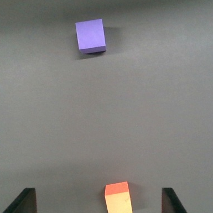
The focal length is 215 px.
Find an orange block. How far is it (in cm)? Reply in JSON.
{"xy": [117, 200], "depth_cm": 54.0}
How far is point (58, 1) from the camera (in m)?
0.530
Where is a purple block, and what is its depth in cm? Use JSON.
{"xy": [91, 35], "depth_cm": 48.7}
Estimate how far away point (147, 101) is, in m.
0.559
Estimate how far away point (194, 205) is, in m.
0.595
